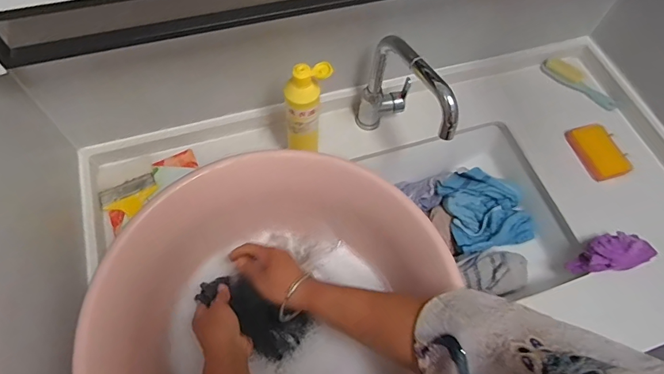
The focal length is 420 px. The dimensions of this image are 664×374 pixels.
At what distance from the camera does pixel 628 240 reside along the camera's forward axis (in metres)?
0.675

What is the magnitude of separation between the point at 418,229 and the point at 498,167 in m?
0.424

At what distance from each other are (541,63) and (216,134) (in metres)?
0.692

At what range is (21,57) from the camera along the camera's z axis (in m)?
0.445

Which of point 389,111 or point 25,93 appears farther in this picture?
point 389,111

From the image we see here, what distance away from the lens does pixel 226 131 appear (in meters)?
0.800

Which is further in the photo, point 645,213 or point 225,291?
point 645,213

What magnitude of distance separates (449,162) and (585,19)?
37.5 cm

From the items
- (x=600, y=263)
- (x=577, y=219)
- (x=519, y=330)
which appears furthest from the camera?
(x=577, y=219)

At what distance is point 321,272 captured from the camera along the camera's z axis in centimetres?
64.0

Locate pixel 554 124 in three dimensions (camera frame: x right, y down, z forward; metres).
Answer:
(0.481, -0.134, 0.912)

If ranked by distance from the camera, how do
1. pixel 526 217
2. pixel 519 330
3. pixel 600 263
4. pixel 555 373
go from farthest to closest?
pixel 526 217 > pixel 600 263 > pixel 519 330 > pixel 555 373

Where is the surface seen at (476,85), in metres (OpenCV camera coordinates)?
(0.319, -0.226, 0.935)

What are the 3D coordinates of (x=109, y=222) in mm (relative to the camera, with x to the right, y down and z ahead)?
(-366, 59, 697)

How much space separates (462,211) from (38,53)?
697mm

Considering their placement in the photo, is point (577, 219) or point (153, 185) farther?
point (577, 219)

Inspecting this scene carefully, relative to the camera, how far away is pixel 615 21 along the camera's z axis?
31.41 inches

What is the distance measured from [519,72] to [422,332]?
70.4 cm

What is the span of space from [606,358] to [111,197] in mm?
697

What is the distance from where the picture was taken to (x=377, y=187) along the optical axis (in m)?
0.555

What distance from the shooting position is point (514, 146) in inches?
32.34

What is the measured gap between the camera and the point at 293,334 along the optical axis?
1.967 ft

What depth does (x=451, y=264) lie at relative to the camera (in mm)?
510
